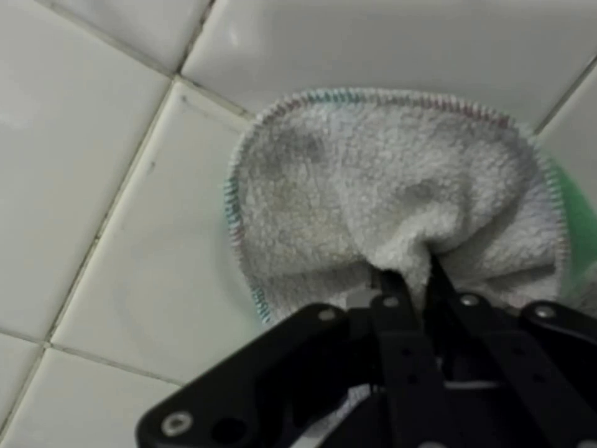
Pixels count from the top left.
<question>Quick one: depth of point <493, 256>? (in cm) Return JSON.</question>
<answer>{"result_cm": 14.7}</answer>
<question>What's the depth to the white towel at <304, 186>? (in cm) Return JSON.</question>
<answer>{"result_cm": 14.8}</answer>
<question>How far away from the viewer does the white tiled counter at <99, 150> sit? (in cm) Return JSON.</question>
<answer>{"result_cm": 13.9}</answer>
